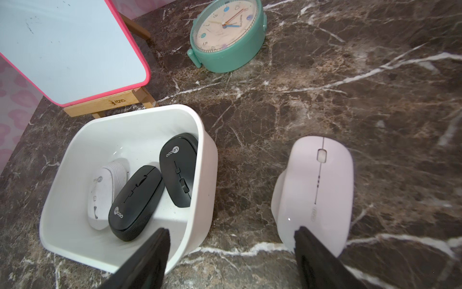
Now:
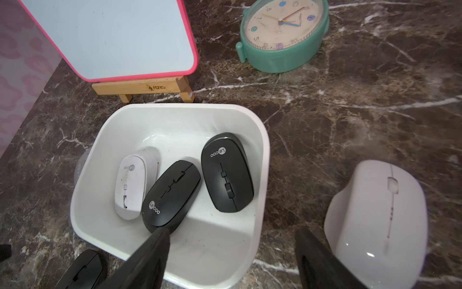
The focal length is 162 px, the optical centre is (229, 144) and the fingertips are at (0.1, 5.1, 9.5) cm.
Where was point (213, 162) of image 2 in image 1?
[168, 161]
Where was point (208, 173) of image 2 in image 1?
[165, 173]
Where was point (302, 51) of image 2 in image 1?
[243, 48]
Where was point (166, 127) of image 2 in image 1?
[131, 137]
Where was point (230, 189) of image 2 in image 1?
[185, 184]
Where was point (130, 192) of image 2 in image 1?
[99, 202]
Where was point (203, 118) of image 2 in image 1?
[158, 122]
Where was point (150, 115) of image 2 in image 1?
[112, 128]
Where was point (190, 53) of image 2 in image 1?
[141, 65]
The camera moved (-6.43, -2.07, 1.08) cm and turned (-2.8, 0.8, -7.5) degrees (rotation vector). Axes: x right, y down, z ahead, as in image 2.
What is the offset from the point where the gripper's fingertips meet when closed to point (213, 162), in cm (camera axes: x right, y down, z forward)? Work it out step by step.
In image 1: (168, 161)
Lens distortion: small
Without the rotation = (168, 161) rotated by (2.8, -0.8, 7.5) degrees = (164, 145)
Parallax in x = 164 − 213 = -49 px
Pixels from centre = 164 − 229 = -65 px
Depth = (focal length × move right − pixels from centre × move ahead) ÷ parallax = (162 × (-6.43) − (-65) × 1.08) ÷ (-49) = (-1041.66 − (-70.2)) ÷ (-49) = -971.46 ÷ (-49) = 19.8 cm
Right of the camera ≈ -1.9 cm
Down from the camera ≈ 1.9 cm
Offset = (right, down, depth) − fingertips = (-1.9, 1.9, 19.8) − (0.1, 5.1, 9.5) = (-2.0, -3.2, 10.3) cm
Would the fingertips close on that exact spot? no
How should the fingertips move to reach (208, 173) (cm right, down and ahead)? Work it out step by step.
In image 1: (165, 173)
Lens distortion: small
Without the rotation = (165, 173) rotated by (2.8, -0.8, 7.5) degrees = (160, 156)
Parallax in x = 160 − 208 = -48 px
Pixels from centre = 160 − 229 = -69 px
Depth = (focal length × move right − pixels from centre × move ahead) ÷ parallax = (162 × (-6.43) − (-69) × 1.08) ÷ (-48) = (-1041.66 − (-74.52)) ÷ (-48) = -967.14 ÷ (-48) = 20.1 cm
Right of the camera ≈ -2.6 cm
Down from the camera ≈ 3.3 cm
Offset = (right, down, depth) − fingertips = (-2.6, 3.3, 20.1) − (0.1, 5.1, 9.5) = (-2.7, -1.8, 10.6) cm
Would the fingertips close on that exact spot? no
